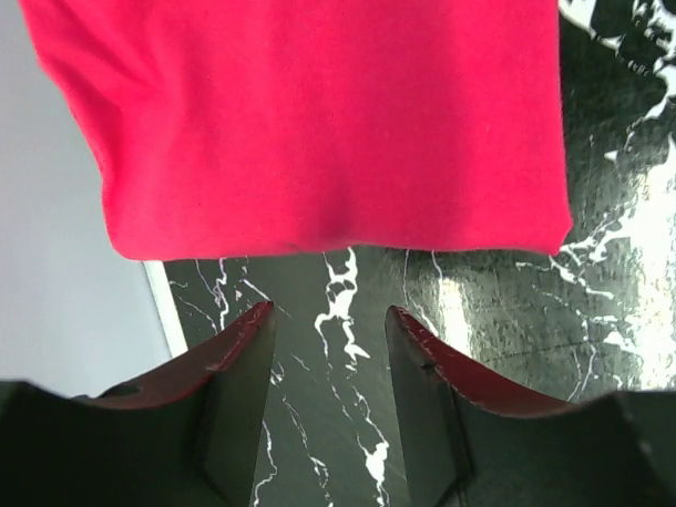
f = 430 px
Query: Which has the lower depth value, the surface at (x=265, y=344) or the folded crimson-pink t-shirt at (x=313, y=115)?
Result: the surface at (x=265, y=344)
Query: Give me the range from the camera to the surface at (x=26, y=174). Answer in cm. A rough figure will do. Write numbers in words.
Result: twenty-three centimetres
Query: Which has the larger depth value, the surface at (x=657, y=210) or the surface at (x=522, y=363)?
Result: the surface at (x=522, y=363)
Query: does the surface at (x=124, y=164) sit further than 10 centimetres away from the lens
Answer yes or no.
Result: yes
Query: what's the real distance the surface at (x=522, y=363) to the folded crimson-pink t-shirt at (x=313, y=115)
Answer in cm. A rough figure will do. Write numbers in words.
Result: fourteen centimetres
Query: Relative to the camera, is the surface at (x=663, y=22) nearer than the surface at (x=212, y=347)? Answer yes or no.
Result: no
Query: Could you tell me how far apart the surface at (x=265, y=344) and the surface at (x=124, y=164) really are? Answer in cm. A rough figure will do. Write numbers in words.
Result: thirteen centimetres
